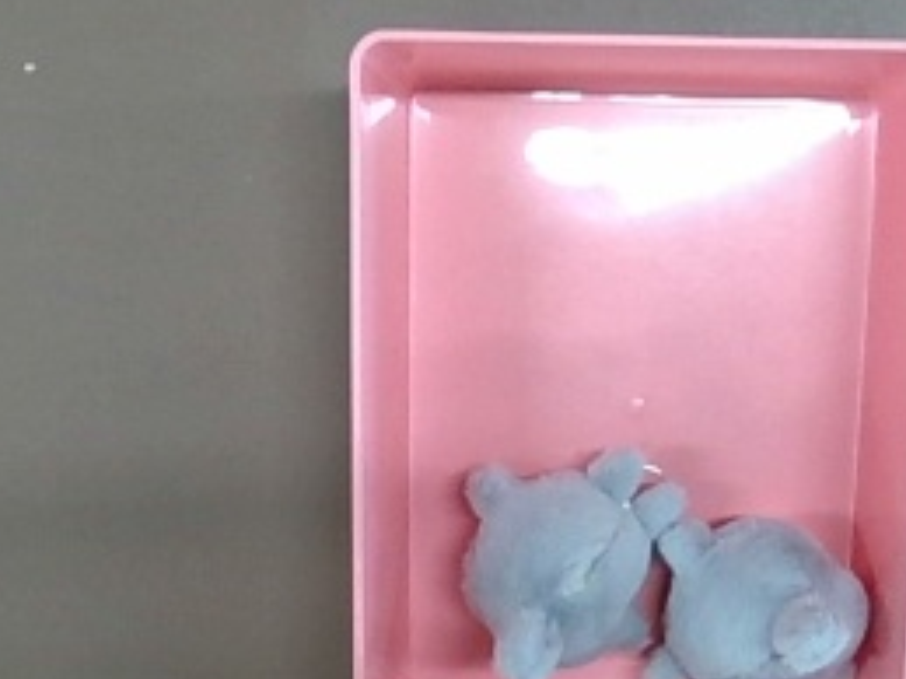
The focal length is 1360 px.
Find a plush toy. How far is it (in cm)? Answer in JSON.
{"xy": [564, 547], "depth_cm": 61.0}
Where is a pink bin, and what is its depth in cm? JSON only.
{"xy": [655, 243], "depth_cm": 64.5}
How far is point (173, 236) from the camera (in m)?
0.649
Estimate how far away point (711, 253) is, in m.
0.645
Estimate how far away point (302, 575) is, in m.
0.680
